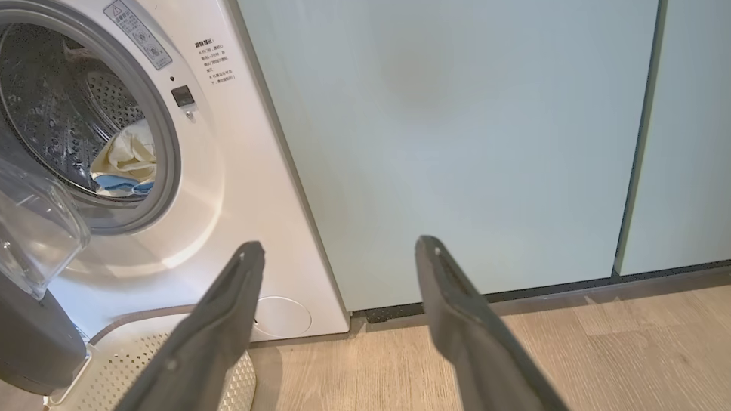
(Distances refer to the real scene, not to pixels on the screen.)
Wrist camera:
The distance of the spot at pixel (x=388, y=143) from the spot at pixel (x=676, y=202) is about 38.9 cm.
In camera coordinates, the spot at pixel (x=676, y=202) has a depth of 49.3 cm.
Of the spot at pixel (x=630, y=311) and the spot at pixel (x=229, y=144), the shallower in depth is the spot at pixel (x=229, y=144).
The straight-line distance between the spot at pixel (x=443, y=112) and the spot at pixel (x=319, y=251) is 26.1 cm.
